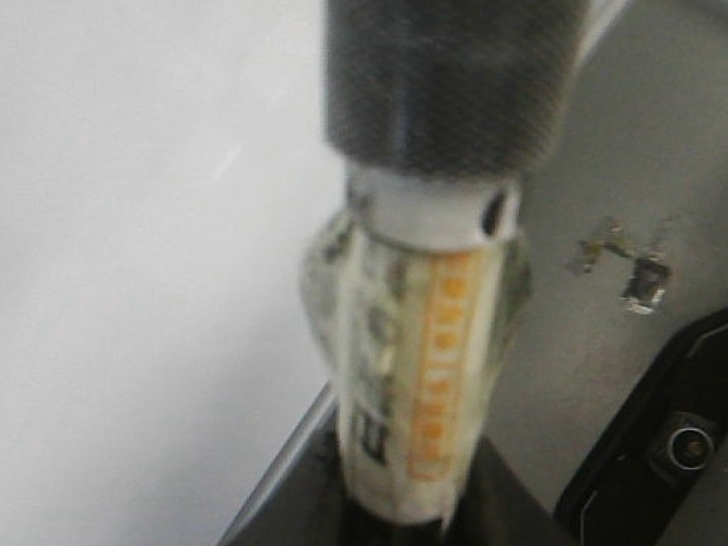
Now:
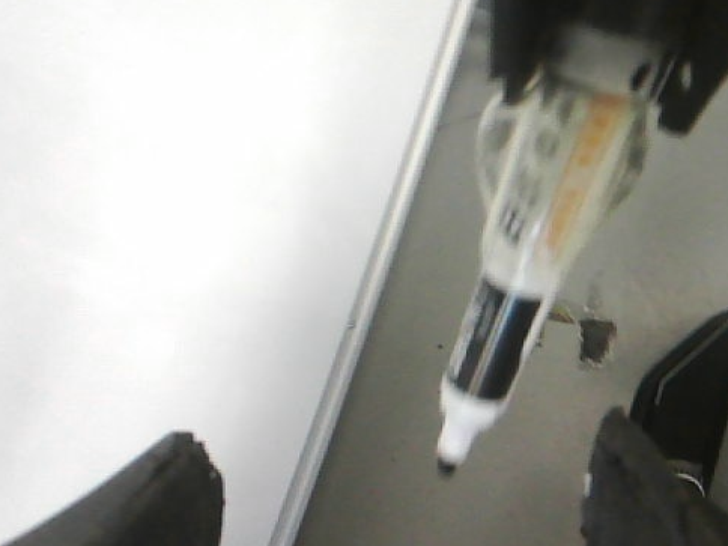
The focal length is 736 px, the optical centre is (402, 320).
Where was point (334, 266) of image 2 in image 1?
hidden
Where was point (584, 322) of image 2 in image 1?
[641, 261]
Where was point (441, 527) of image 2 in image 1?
hidden
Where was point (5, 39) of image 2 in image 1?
out of view
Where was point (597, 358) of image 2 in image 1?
[642, 299]
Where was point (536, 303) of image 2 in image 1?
moved
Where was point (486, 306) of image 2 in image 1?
moved
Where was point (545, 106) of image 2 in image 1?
moved
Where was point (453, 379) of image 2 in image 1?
moved
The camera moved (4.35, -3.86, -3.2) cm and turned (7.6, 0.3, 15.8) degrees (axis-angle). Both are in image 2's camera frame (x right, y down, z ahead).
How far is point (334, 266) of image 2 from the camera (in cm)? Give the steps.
Match in image 1: hidden, so can't triangulate
Depth by eye ≈ 43.8 cm
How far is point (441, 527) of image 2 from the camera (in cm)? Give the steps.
Match in image 1: hidden, so can't triangulate
Depth by eye ≈ 105.9 cm
